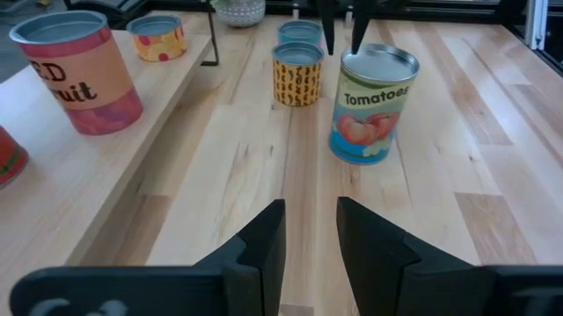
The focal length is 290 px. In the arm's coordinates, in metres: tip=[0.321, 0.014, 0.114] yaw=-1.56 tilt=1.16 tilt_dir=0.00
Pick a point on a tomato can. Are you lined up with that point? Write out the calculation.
Tomato can: at (371, 104)
Going straight down, the gripper lands: below the image
Offset right in the image: about 0.065 m
Offset up in the image: about 0.145 m
Image right, in the arm's axes = (cos(yaw), sin(yaw)) = (cos(-1.56), sin(-1.56)) = (0.011, -1.000)
Image up, in the arm's axes = (-sin(yaw), cos(yaw)) = (1.000, 0.011)
Move = offset right * image right + offset up * image up = 0.065 * (0.011, -1.000) + 0.145 * (1.000, 0.011) = (0.146, -0.063) m
Target = tip + move = (0.321, 0.014) + (0.146, -0.063) = (0.467, -0.049) m
Distance to move = sqrt(0.146^2 + (-0.063)^2) = 0.159 m
Lined up (within 0.02 m)? 0.159 >= 0.02, so no
